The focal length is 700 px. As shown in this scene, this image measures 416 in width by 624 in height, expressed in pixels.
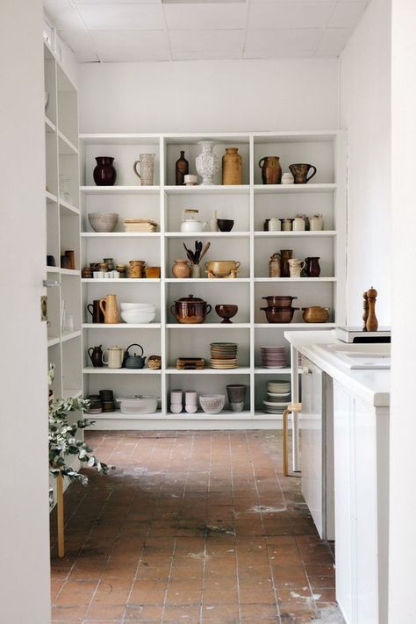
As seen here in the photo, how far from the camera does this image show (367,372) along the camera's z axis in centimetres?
220

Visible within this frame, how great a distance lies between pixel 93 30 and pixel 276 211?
6.58 feet

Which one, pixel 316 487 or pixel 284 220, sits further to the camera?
pixel 284 220

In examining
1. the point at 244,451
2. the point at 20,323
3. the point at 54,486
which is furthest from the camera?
the point at 244,451

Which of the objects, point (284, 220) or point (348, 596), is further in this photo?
point (284, 220)

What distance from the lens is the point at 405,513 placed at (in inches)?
50.2

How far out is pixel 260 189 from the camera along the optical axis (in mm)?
5609

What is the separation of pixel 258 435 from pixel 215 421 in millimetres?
421

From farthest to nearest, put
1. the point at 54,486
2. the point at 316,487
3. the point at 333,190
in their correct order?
1. the point at 333,190
2. the point at 54,486
3. the point at 316,487

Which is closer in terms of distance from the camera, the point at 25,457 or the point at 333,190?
the point at 25,457

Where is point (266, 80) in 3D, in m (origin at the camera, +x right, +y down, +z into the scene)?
(0.48, -1.92, 5.83)

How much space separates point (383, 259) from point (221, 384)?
6.89 feet

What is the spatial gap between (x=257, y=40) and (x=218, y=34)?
13.2 inches

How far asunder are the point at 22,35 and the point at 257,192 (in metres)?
4.22

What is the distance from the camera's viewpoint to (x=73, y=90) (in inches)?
177

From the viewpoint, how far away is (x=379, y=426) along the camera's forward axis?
5.87 feet

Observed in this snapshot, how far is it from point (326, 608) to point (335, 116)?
169 inches

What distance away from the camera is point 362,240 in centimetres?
498

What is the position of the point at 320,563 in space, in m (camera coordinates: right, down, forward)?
(0.47, 1.05, 2.93)

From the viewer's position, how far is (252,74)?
5836mm

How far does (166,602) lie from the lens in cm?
259

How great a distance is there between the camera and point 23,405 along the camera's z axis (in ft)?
5.58

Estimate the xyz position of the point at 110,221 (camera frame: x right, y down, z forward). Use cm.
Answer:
(-79, -73, 569)
